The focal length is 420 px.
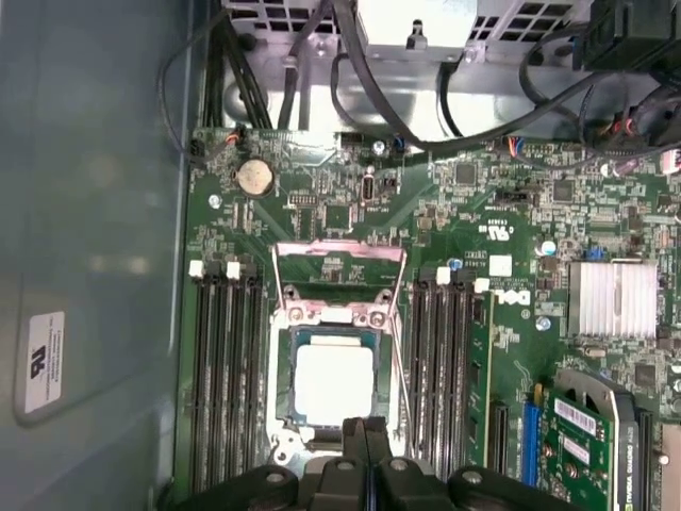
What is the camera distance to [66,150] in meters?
0.14

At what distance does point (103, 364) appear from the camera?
0.17m

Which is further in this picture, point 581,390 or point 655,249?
point 655,249

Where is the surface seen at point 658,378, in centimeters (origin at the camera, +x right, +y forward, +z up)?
(18.8, 24.5, -6.9)

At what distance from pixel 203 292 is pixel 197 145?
84mm

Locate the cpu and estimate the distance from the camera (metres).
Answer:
[335, 380], 0.237 metres

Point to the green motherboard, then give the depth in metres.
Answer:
(511, 213), 0.248 metres

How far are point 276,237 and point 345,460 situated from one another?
0.16 meters

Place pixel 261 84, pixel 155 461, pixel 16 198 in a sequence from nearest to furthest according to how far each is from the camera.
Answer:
pixel 16 198, pixel 155 461, pixel 261 84

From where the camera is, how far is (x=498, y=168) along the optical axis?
0.817 feet

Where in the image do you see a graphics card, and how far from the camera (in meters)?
(596, 437), 0.182 meters

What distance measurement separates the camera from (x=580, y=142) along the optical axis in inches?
9.65

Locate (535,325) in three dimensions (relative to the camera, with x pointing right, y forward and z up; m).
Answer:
(0.115, 0.246, -0.038)

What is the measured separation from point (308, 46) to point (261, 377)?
205 mm

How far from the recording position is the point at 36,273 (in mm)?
131

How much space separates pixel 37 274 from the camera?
13.2cm

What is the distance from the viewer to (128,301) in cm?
19.1

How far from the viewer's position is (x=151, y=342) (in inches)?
8.51

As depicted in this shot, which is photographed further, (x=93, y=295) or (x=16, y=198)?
(x=93, y=295)

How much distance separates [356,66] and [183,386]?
196mm

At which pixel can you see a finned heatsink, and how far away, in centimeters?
(615, 298), 23.7 centimeters
